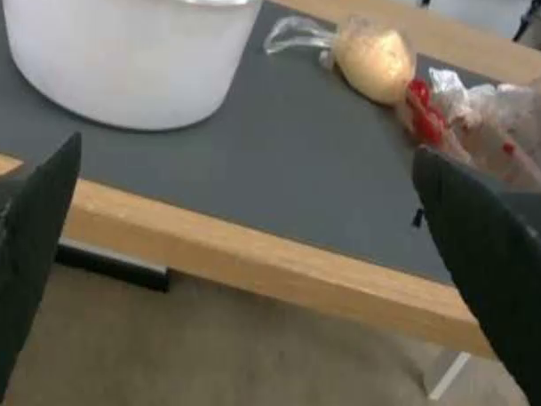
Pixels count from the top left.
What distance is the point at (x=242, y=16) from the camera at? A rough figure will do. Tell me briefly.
Estimated at 0.30 m.
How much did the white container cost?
Can't tell from the photo.
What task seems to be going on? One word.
Manipulation
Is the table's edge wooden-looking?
Yes, it looks like light wood.
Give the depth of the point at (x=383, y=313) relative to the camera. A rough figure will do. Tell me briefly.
It's 0.31 m away.
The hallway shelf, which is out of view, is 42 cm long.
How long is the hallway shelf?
The hallway shelf is 42 cm long.
